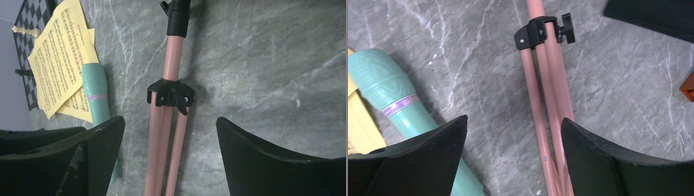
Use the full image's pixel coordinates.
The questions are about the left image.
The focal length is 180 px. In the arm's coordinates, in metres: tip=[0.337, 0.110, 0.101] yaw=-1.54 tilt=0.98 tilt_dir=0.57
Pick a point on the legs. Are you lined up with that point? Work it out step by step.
Legs: at (156, 147)
Going straight down, the gripper lands at: (217, 107)
Error right in the image ≈ -0.066 m
Error up in the image ≈ -0.054 m
Image right, in the arm's axes = (cos(yaw), sin(yaw)) = (cos(-1.54), sin(-1.54)) = (0.031, -1.000)
Image up, in the arm's axes = (-sin(yaw), cos(yaw)) = (1.000, 0.031)
Move = error right × image right + error up × image up = -0.066 × (0.031, -1.000) + (-0.054) × (1.000, 0.031) = (-0.056, 0.064) m
New position = tip + move = (0.337, 0.110) + (-0.056, 0.064) = (0.281, 0.174) m
Length of the move = √((-0.056)² + 0.064²) = 0.085 m
Lined up (within 0.02 m)? 0.085 ≥ 0.02, so no
